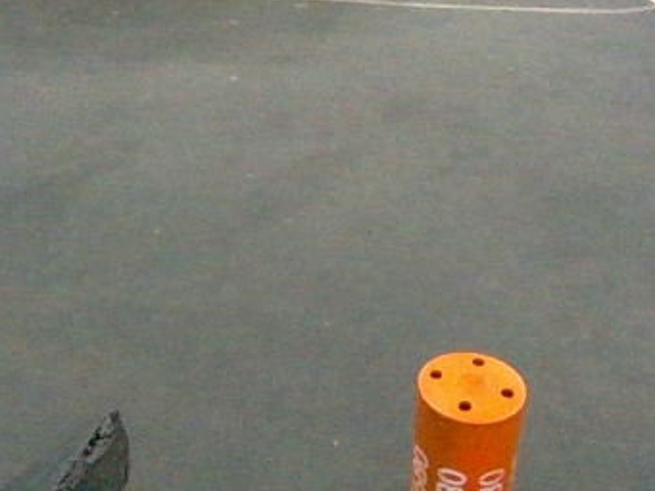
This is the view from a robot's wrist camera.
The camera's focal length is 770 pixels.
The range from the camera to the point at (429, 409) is 12 inches.
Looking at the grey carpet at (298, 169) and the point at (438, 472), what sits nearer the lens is the point at (438, 472).
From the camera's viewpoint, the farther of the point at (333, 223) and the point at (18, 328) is the point at (333, 223).
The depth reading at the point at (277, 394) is 17 inches.
